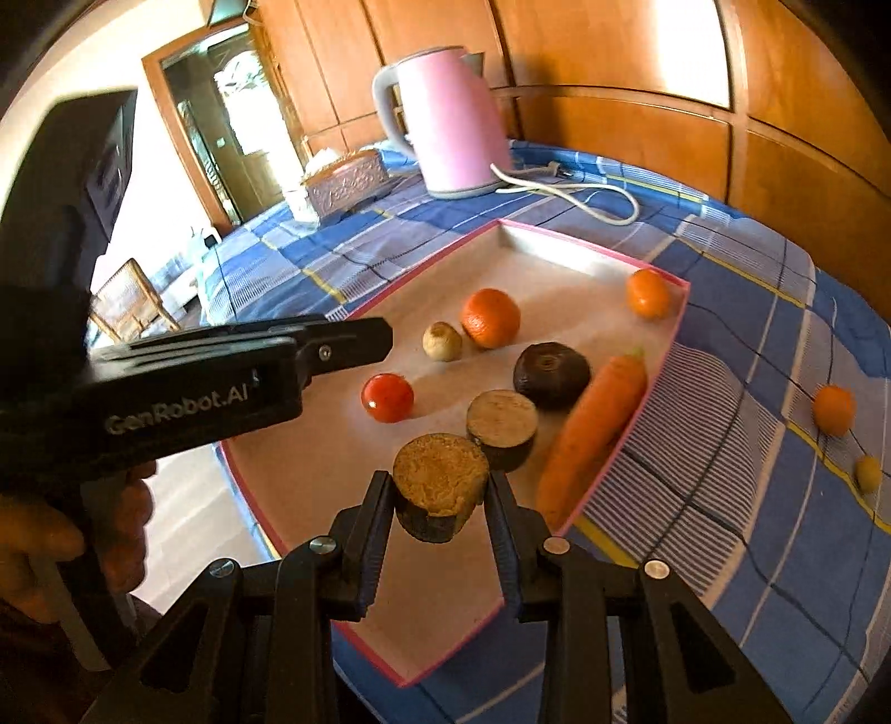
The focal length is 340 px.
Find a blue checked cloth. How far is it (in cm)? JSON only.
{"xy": [725, 483], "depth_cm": 13.4}
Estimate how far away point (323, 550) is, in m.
0.075
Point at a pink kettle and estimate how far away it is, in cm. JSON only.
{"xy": [453, 119], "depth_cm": 36.3}
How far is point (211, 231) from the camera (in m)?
1.750
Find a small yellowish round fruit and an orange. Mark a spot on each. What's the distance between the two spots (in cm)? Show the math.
Small yellowish round fruit: pixel (440, 343), depth ~ 21.1 cm
Orange: pixel (490, 318), depth ~ 20.6 cm
Difference in the image plane ~ 3.4 cm
Depth difference = 21.1 - 20.6 = 0.5 cm
Total distance = sqrt(difference in the image plane**2 + depth difference**2) = sqrt(3.4**2 + 0.5**2) = 3.4 cm
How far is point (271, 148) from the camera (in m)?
2.827
